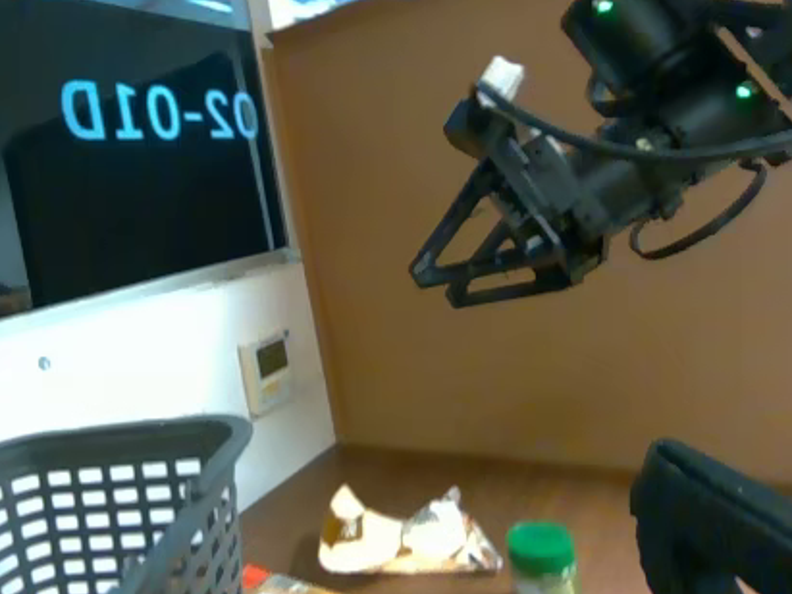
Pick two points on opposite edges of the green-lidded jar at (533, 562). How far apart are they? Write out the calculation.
Physical size ≈ 6.6 cm
Edge pixels: (509, 562), (577, 562)
Size in pixels = 577 - 509 = 68 px
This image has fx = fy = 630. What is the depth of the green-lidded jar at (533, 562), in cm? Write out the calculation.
Depth = focal length * physical size / size in pixels = 630 * 6.6 / 68 = 61.1 cm
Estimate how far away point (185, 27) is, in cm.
108.9
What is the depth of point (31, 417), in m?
0.733
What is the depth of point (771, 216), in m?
0.803
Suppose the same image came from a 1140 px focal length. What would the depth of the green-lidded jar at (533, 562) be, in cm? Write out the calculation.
Depth = focal length * physical size / size in pixels = 1140 * 6.6 / 68 = 110.6 cm
